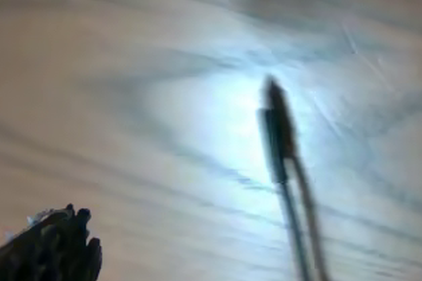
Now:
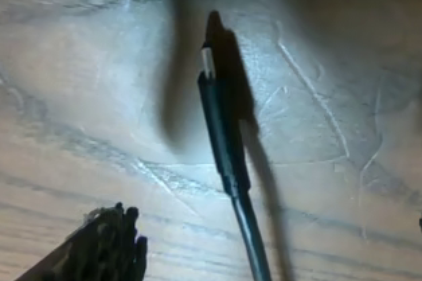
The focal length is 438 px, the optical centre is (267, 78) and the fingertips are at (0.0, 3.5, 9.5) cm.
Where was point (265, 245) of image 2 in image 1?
[302, 233]
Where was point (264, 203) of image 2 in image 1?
[301, 199]
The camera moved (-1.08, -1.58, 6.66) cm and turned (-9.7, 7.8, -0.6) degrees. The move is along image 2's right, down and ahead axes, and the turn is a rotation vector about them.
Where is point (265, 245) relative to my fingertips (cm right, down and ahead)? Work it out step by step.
In image 1: (302, 233)
Lens distortion: small
Without the rotation = (302, 233) rotated by (9.7, -7.8, 0.6) degrees = (241, 153)
Parallax in y = 153 − 245 = -92 px
Pixels from centre = 153 − 78 = 75 px
Depth = (focal length × move down − pixels from centre × move ahead) / parallax = (438 × (-1.58) − 75 × 6.66) / (-92) = (-692.04 − 499.5) / (-92) = -1191.54 / (-92) = 13.0 cm
Right of the camera = (x − centre x) × depth / focal length = (265 − 267) × 13.0 / 438 = -0.1 cm
Down from the camera = (y − centre y) × depth / focal length = (245 − 78) × 13.0 / 438 = 5.0 cm
From the fingertips = (right, down, depth) − fingertips = (-0.1, 5.0, 13.0) − (0.0, 3.5, 9.5) = (-0.1, 1.5, 3.5) cm
Between the fingers? no
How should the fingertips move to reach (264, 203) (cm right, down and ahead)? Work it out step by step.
In image 1: (301, 199)
Lens distortion: small
Without the rotation = (301, 199) rotated by (9.7, -7.8, 0.6) degrees = (240, 122)
Parallax in y = 122 − 203 = -81 px
Pixels from centre = 122 − 78 = 44 px
Depth = (focal length × move down − pixels from centre × move ahead) / parallax = (438 × (-1.58) − 44 × 6.66) / (-81) = (-692.04 − 293.04) / (-81) = -985.08 / (-81) = 12.2 cm
Right of the camera = (x − centre x) × depth / focal length = (264 − 267) × 12.2 / 438 = -0.1 cm
Down from the camera = (y − centre y) × depth / focal length = (203 − 78) × 12.2 / 438 = 3.5 cm
From the fingertips = (right, down, depth) − fingertips = (-0.1, 3.5, 12.2) − (0.0, 3.5, 9.5) = (-0.1, 0.0, 2.7) cm
Between the fingers? no
